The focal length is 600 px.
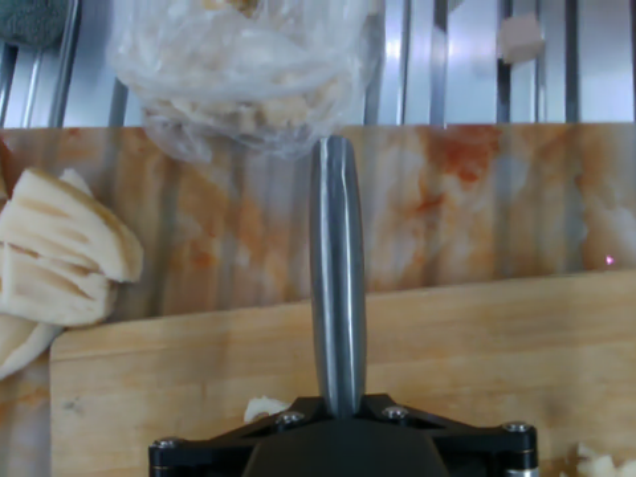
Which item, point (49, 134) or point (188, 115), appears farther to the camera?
point (49, 134)

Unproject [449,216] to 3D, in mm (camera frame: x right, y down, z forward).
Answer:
(78, -13, 351)

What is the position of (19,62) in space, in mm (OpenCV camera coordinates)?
(-198, -117, 411)

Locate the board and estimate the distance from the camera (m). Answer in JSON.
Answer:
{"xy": [489, 349], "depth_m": 0.315}

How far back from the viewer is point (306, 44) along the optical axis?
321 mm

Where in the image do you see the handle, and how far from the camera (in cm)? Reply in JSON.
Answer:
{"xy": [338, 266], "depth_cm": 15.8}

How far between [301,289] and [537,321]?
0.13m

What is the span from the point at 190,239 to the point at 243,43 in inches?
4.73

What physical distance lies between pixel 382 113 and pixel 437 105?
0.04 metres

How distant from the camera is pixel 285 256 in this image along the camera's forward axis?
35.8 cm

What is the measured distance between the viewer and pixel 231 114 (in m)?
0.35

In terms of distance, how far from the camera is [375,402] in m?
0.15

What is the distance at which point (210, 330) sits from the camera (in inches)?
13.22

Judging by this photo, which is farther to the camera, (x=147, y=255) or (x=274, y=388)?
(x=147, y=255)

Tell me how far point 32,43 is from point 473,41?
0.28 meters

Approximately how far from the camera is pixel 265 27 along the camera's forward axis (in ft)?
1.06

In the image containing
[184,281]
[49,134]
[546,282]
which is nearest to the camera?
[546,282]

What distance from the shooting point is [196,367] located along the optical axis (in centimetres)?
33.2

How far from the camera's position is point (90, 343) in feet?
1.12
